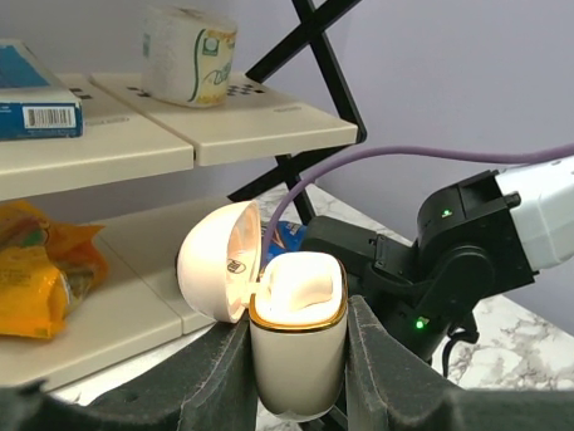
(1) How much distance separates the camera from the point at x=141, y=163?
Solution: 17 inches
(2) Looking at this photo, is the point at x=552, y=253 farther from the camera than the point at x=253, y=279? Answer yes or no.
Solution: yes
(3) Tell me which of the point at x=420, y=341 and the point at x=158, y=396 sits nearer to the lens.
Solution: the point at x=158, y=396
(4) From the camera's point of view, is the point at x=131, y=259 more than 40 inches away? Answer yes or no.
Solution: no
